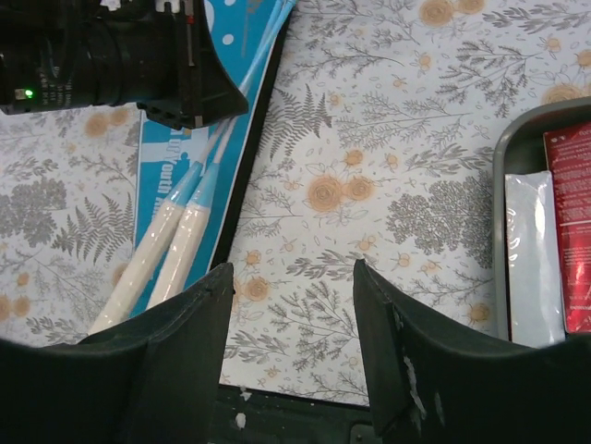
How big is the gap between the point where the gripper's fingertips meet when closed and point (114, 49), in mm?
195

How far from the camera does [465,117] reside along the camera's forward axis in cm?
41.5

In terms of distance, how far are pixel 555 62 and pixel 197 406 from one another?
0.50 m

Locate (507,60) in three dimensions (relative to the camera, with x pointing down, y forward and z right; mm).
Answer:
(-191, 414, 244)

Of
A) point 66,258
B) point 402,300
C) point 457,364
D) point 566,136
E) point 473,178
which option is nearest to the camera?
point 457,364

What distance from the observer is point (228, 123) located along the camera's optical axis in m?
0.38

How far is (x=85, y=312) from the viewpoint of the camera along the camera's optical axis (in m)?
0.49

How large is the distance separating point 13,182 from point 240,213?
1.270ft

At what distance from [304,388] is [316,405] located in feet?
0.07

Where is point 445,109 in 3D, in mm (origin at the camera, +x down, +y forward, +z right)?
(-136, 422, 175)

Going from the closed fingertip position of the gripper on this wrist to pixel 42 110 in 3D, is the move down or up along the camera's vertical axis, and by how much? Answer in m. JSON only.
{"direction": "up", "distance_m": 0.090}

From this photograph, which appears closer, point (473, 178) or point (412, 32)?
point (473, 178)

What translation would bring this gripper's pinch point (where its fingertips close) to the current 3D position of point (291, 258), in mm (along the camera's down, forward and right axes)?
(20, 287, -4)

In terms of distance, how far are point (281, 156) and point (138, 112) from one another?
233 millimetres

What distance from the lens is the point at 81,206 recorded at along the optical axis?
20.53 inches

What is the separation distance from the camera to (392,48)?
0.45 meters

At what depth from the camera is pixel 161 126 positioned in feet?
1.62

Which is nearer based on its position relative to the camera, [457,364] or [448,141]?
[457,364]

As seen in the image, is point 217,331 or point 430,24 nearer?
point 217,331

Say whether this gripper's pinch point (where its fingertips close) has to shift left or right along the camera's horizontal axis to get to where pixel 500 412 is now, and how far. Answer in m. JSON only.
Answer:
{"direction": "right", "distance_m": 0.029}

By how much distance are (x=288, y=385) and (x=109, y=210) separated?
0.34m

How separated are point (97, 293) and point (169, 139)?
0.762ft

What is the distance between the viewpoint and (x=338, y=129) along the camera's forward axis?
449 millimetres

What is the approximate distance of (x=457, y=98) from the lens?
420 millimetres

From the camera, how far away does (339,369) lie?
403mm

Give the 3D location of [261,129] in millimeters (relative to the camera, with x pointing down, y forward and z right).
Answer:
(-124, 466, -44)

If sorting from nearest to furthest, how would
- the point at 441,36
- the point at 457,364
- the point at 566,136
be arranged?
1. the point at 457,364
2. the point at 566,136
3. the point at 441,36
